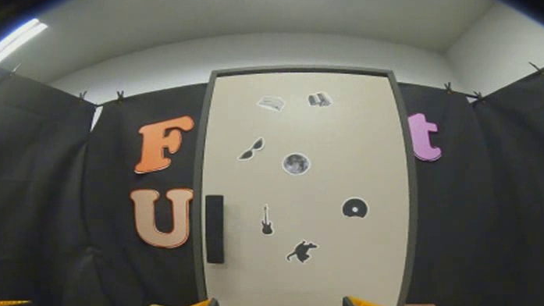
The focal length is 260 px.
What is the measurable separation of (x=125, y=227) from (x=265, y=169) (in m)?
1.024

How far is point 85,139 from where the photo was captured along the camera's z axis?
111.4 centimetres

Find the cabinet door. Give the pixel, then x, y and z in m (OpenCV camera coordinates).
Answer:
(305, 215), at (0.059, 0.123, 0.417)

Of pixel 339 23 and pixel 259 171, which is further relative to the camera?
pixel 339 23

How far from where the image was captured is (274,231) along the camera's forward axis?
1.354ft

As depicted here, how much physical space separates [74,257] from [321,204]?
50.74 inches

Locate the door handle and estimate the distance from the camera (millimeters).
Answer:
(215, 229), 405 millimeters

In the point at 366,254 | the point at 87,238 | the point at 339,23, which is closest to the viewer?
the point at 366,254

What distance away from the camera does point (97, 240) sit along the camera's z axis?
0.964 metres

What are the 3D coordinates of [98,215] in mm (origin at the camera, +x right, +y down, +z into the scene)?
(-898, 305, 1013)

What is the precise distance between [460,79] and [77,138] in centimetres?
282.4

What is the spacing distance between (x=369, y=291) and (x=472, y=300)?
40.81 inches

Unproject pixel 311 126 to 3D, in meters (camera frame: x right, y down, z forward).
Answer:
(0.075, -0.058, 0.468)

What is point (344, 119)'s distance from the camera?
0.468m

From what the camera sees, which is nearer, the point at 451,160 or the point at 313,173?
the point at 313,173

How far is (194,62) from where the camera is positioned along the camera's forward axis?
181.3 centimetres

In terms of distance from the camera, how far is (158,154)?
3.894ft

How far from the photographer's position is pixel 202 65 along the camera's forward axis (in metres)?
1.800

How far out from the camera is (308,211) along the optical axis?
41.9cm
